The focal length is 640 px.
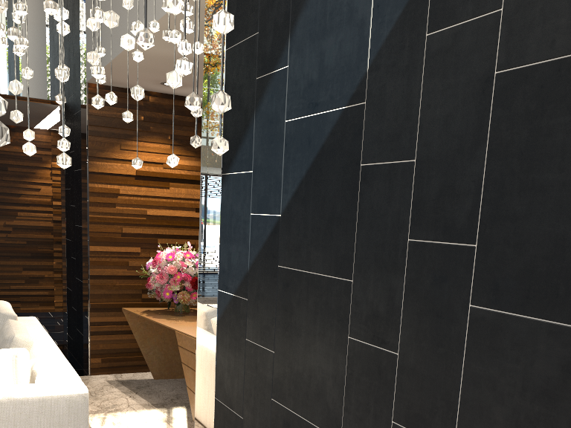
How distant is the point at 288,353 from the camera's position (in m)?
2.49

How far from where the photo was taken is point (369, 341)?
200 centimetres

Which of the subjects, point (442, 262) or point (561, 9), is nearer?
point (561, 9)

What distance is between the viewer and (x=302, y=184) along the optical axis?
2.46 meters

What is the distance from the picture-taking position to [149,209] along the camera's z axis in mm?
6579

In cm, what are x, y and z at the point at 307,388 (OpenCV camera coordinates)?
(8, 65, 233)

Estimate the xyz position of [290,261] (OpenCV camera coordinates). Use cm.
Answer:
(2, 18, 251)

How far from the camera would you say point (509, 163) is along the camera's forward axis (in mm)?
1548

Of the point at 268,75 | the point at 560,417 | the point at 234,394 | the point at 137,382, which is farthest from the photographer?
the point at 137,382

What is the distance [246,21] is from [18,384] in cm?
223

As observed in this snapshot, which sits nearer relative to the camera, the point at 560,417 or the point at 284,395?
the point at 560,417

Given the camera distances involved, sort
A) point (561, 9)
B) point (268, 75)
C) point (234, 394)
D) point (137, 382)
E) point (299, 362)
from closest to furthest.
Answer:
point (561, 9) < point (299, 362) < point (268, 75) < point (234, 394) < point (137, 382)

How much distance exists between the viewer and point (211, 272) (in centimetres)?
328

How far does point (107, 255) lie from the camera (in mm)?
6388

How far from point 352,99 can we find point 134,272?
4.74m

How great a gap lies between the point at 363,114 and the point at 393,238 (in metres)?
0.43

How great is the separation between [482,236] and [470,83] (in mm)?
385

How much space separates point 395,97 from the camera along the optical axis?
1974mm

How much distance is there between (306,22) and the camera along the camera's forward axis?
249 centimetres

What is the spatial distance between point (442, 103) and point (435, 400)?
2.60 ft

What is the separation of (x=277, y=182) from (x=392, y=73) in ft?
2.57

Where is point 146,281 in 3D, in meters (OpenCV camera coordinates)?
(-1.42, 0.69, 6.57)

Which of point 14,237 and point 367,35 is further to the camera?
point 14,237
